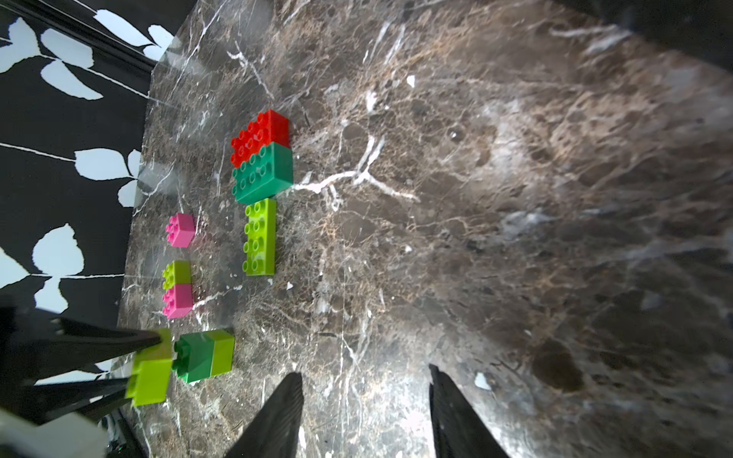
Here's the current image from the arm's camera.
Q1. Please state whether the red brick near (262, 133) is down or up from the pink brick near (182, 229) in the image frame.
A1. up

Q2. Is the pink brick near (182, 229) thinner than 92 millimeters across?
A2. yes

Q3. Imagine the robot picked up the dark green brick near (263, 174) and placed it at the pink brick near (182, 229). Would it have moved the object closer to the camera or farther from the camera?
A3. farther

